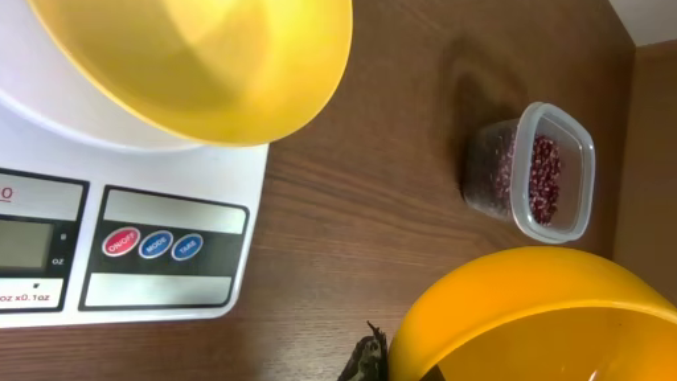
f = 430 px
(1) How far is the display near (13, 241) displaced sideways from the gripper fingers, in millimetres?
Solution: Approximately 149 mm to the left.
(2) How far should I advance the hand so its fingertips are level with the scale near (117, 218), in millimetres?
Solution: Around 94 mm to go.
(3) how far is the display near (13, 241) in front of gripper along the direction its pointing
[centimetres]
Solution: Roughly 7.0 cm ahead of the tips.
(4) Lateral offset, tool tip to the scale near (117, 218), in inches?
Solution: From here, 4.9 in to the left.
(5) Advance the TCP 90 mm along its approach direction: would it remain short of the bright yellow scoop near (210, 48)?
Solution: yes
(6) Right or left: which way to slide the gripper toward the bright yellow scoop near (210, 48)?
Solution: Left!
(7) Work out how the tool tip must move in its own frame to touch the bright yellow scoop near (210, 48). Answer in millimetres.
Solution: The gripper should go 85 mm to the left, 52 mm up and 133 mm forward.
